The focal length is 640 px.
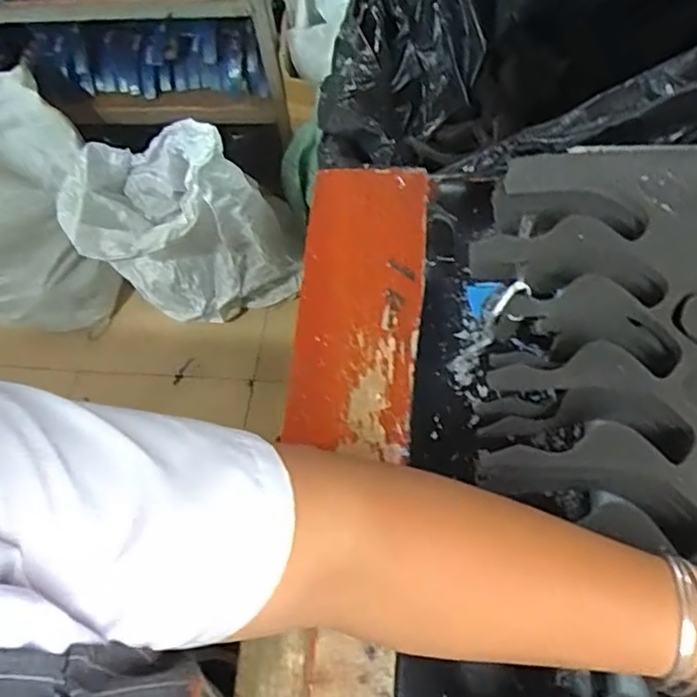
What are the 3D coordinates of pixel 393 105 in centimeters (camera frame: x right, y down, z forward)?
(6.6, -35.6, 94.1)

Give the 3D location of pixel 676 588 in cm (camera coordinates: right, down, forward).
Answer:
(16.0, 11.7, 31.5)

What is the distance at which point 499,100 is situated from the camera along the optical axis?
1044 millimetres

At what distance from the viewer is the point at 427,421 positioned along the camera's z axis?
0.518m

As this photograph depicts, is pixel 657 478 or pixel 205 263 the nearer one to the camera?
pixel 657 478

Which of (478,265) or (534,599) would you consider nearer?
(534,599)

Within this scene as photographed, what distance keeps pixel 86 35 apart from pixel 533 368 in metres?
1.288

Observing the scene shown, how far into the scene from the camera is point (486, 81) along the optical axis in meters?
1.009

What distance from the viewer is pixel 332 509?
31.7 cm

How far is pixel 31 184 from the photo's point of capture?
1.360 metres

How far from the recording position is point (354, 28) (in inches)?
37.22

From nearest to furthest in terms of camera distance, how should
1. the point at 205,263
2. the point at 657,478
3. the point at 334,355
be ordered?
the point at 657,478, the point at 334,355, the point at 205,263

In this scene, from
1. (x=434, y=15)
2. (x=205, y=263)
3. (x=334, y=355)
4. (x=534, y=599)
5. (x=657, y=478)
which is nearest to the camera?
(x=534, y=599)

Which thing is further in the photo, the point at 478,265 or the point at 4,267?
the point at 4,267

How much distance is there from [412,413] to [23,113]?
1.186 meters

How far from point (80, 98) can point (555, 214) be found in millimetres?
1303

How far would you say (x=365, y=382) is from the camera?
0.535 metres

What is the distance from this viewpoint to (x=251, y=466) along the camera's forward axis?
284 millimetres

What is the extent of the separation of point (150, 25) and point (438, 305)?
1.068m

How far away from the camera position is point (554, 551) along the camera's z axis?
12.49 inches

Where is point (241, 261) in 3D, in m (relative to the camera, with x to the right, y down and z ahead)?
(-0.267, -0.216, 1.606)

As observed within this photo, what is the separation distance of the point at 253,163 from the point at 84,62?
495 millimetres

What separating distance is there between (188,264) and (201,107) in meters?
0.376
